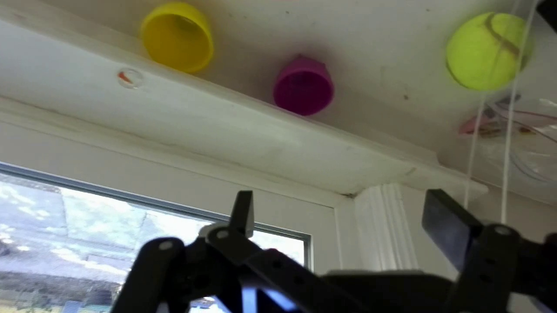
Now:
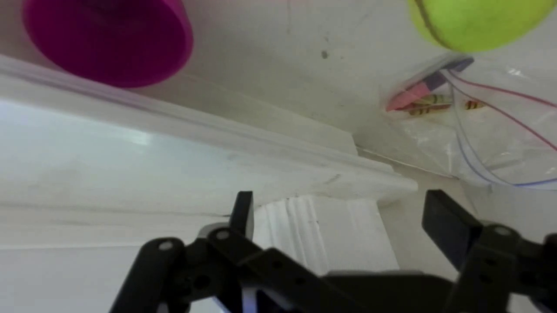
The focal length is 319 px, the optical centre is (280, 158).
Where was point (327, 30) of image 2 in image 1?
[406, 83]
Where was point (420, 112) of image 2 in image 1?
[489, 135]
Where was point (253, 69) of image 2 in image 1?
[362, 107]
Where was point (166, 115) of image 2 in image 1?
[320, 125]
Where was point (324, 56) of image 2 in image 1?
[406, 98]
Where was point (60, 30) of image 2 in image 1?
[282, 91]
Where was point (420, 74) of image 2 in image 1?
[479, 107]
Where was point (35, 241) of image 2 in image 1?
[256, 185]
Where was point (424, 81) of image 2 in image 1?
[484, 112]
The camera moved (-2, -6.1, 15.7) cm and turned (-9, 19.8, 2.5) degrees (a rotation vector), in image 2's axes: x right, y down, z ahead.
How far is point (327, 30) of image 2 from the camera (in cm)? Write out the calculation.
Same point in image 1: (406, 83)
Lens distortion: small
Without the rotation = (406, 83) rotated by (9, -19.8, -2.5) degrees = (288, 32)
Parallax in x = 288 - 327 = -39 px
Pixels from centre = 288 - 280 = 8 px
Depth = (focal length * move right - pixels from centre * move ahead) / parallax = (319 * (-2) - 8 * 15.7) / (-39) = (-638 - 125.6) / (-39) = -763.6 / (-39) = 19.6 cm
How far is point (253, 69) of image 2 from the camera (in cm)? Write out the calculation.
Same point in image 1: (362, 107)
Lens distortion: small
Without the rotation = (362, 107) rotated by (9, -19.8, -2.5) degrees = (247, 54)
Parallax in y = 54 - 69 = -15 px
Pixels from centre = 54 - 158 = -104 px
Depth = (focal length * move down - pixels from centre * move ahead) / parallax = (319 * (-6.1) - (-104) * 15.7) / (-15) = (-1945.9 - (-1632.8)) / (-15) = -313.1 / (-15) = 20.9 cm
